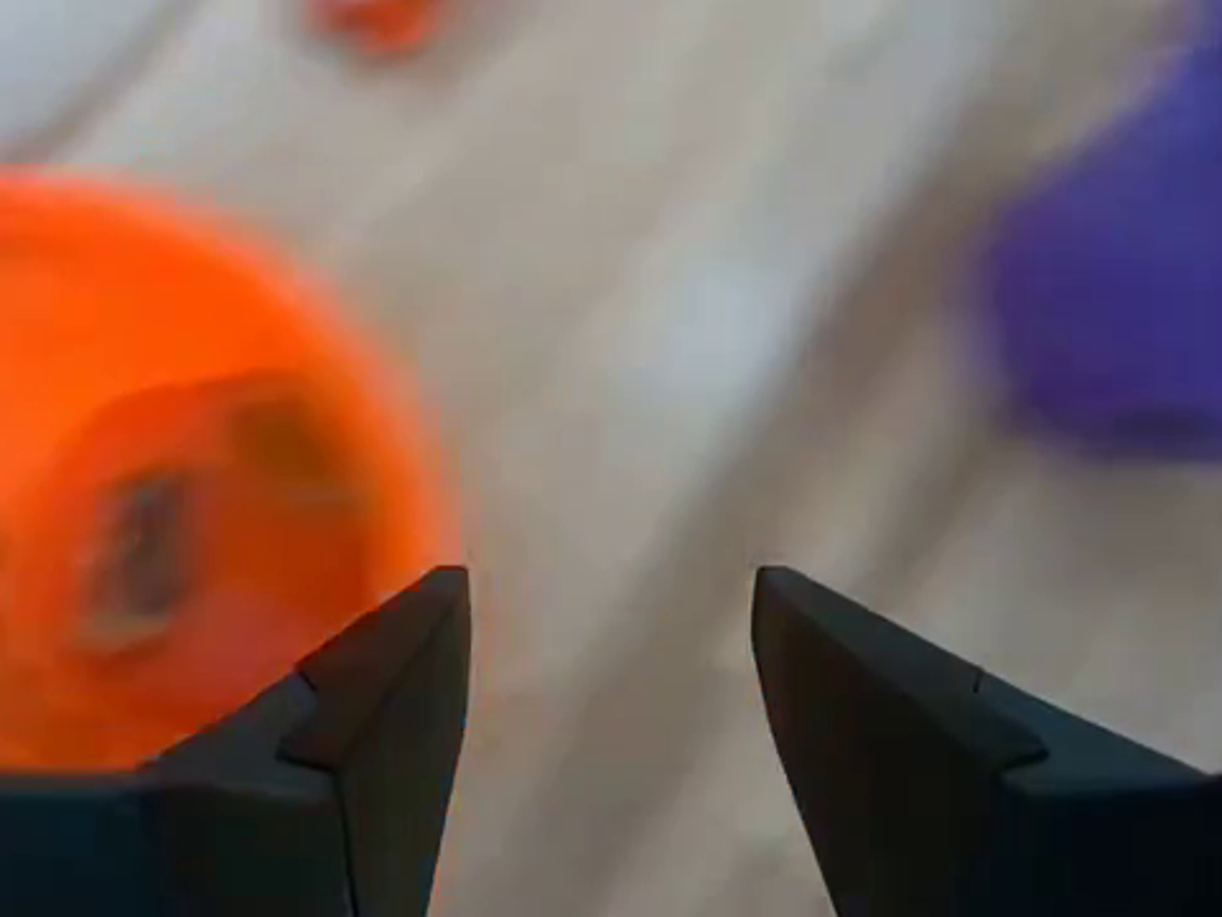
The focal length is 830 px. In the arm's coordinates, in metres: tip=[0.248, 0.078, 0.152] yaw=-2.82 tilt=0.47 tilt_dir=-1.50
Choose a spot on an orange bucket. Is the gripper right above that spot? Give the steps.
Orange bucket: at (11, 434)
Where the gripper would land: (519, 577)
Error right in the image: about -0.141 m
Error up in the image: about 0.041 m
Image right, in the arm's axes = (cos(yaw), sin(yaw)) = (cos(-2.82), sin(-2.82)) = (-0.949, -0.316)
Image up, in the arm's axes = (-sin(yaw), cos(yaw)) = (0.316, -0.949)
Move = error right * image right + error up * image up = -0.141 * (-0.949, -0.316) + 0.041 * (0.316, -0.949) = (0.147, 0.006) m
Target = tip + move = (0.248, 0.078) + (0.147, 0.006) = (0.395, 0.084) m
Length of the move = sqrt(0.147^2 + 0.006^2) = 0.147 m
Lined up (within 0.02 m)? 0.147 >= 0.02, so no
